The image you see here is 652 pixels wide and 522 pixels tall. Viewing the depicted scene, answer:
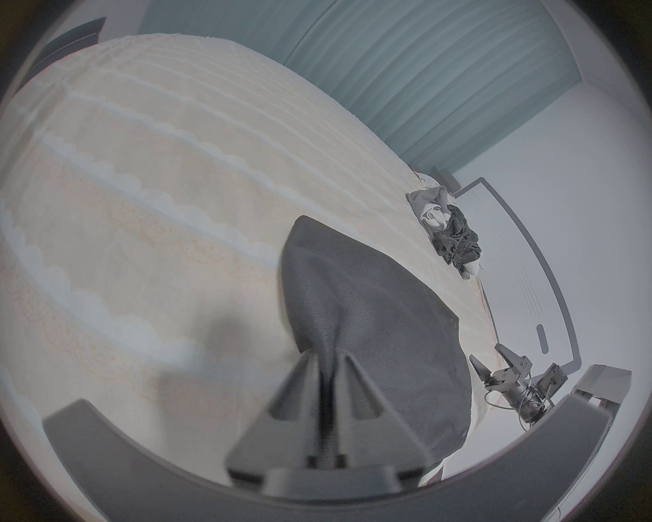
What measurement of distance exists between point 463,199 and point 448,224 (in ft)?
3.78

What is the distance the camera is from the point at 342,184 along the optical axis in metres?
0.25

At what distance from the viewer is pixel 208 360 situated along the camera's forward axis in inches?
2.80

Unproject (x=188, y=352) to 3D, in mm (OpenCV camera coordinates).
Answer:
(-67, 45, 67)

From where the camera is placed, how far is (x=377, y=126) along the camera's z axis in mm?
1173

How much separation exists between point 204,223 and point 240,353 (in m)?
0.08

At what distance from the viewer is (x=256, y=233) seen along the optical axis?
0.12m

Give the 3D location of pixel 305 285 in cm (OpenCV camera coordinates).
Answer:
(-1.3, 1.6, 11.5)

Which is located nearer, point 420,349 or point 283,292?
point 283,292

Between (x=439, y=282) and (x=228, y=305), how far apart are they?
40.0 centimetres

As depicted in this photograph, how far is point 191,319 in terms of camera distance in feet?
0.25

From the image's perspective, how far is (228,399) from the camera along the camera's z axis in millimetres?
67

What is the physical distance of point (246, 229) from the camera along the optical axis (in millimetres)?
120

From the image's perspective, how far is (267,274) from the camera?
11.5 centimetres

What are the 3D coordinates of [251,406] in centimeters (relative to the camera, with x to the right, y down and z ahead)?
(-3.8, 7.6, 7.2)

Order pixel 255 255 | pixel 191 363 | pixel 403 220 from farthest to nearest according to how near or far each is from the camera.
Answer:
pixel 403 220 > pixel 255 255 > pixel 191 363

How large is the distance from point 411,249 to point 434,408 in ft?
0.84

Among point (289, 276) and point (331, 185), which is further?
point (331, 185)

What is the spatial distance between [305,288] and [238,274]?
44 millimetres

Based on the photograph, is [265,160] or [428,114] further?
[428,114]

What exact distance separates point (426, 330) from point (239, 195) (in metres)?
0.25

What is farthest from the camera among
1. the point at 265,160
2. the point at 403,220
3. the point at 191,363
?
the point at 403,220

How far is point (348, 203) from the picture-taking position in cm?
23.3
